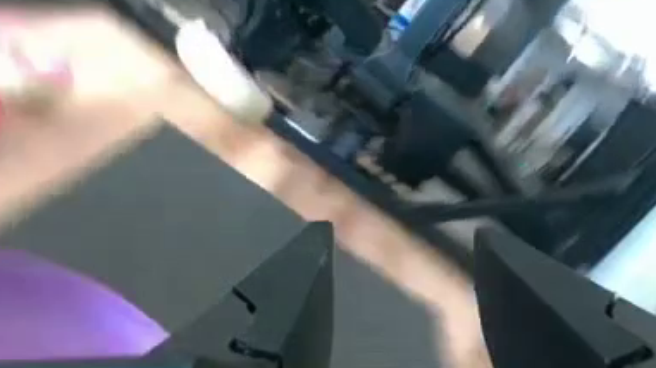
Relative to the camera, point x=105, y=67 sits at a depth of 0.468 m.
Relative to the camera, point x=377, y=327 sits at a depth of 0.415 m.
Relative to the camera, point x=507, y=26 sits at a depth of 1.252 m.
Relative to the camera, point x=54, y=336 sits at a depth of 0.250 m.
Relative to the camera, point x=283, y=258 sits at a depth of 0.088 m.
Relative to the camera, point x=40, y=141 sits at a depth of 0.348 m.
